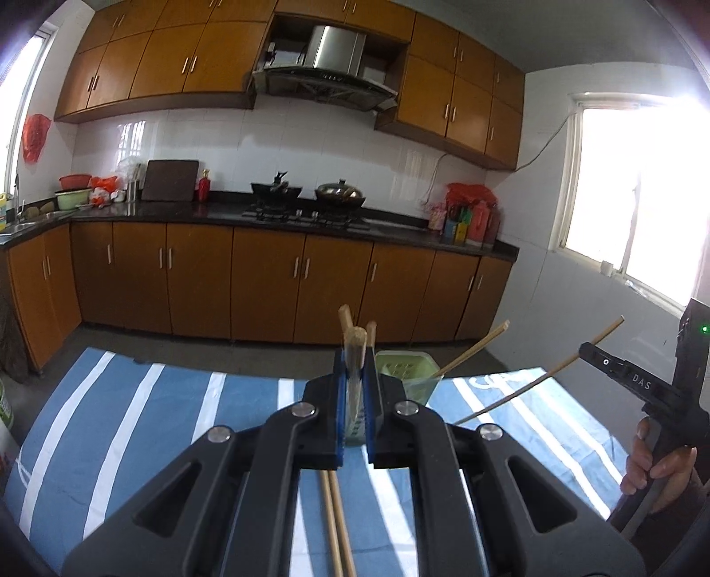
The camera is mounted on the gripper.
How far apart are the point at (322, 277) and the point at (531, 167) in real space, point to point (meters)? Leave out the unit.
1.73

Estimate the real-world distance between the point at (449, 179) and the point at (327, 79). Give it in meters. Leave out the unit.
1.28

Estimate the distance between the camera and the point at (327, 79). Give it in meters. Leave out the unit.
1.15

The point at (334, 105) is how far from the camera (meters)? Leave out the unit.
1.58

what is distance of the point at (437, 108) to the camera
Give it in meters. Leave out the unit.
1.41

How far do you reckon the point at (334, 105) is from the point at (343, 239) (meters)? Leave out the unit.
1.03

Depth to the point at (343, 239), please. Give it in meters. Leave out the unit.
1.40

